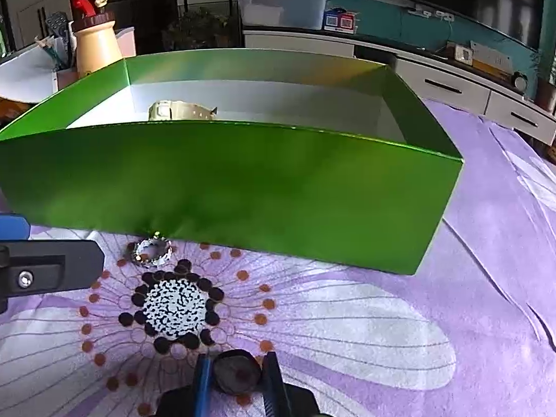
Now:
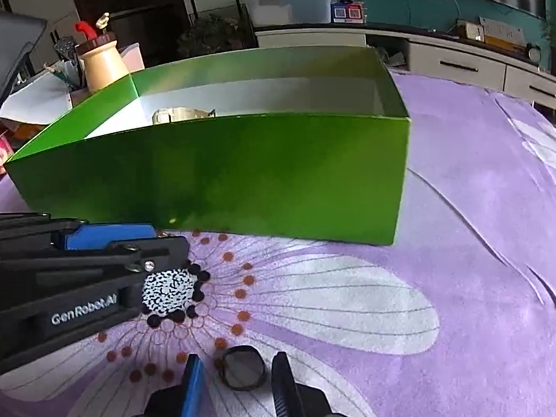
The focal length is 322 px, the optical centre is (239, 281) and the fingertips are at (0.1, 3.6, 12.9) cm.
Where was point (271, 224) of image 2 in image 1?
[286, 242]
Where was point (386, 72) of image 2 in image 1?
[414, 96]
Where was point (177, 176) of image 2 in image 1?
[179, 180]
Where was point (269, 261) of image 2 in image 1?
[288, 284]
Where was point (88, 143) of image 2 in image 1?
[77, 132]
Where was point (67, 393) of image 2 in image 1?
out of view
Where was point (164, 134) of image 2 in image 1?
[165, 132]
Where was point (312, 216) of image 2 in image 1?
[330, 237]
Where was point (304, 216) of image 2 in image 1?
[322, 236]
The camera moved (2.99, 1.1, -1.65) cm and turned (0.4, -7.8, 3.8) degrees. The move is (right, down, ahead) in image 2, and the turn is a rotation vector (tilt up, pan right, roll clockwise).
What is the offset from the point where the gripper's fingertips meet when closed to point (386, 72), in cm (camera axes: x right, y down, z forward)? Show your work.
Match in image 1: (414, 96)
Lens distortion: too large to triangulate
Depth by eye: about 15.6 cm
Right of the camera: about 9.4 cm
Down from the camera: about -13.3 cm
Offset = (right, down, depth) - fingertips = (9.4, -13.3, 15.6) - (0.1, 3.6, 12.9) = (9.3, -16.9, 2.7) cm
Between the fingers? no
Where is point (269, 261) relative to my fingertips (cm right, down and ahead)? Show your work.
Match in image 1: (288, 284)
Lens distortion: small
With the camera's turn undone = (288, 284) rotated by (-0.4, 7.8, -3.8) degrees = (334, 282)
Parallax in x = 334 - 269 = 65 px
Pixels from centre = 334 - 239 = 95 px
Depth = (focal length * move right - pixels from centre * move ahead) / parallax = (322 * 2.99 - 95 * (-1.65)) / 65 = (962.78 - (-156.75)) / 65 = 1119.53 / 65 = 17.2 cm
Right of the camera = (x - centre x) * depth / focal length = (269 - 239) * 17.2 / 322 = 1.6 cm
Down from the camera = (y - centre y) * depth / focal length = (261 - 281) * 17.2 / 322 = -1.1 cm
Offset = (right, down, depth) - fingertips = (1.6, -1.1, 17.2) - (0.1, 3.6, 12.9) = (1.5, -4.7, 4.3) cm
Between the fingers? no
